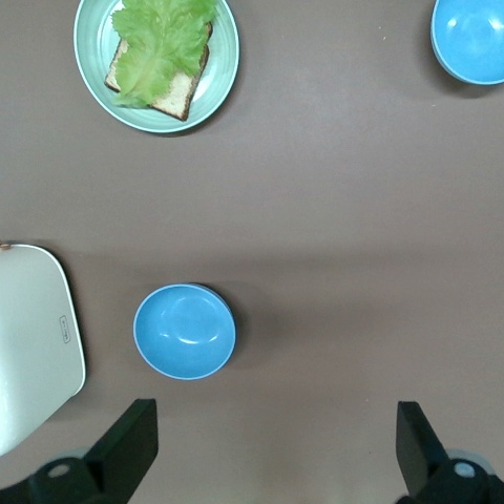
Distance from the claw tips to the toaster is estimated at 44.6 centimeters.
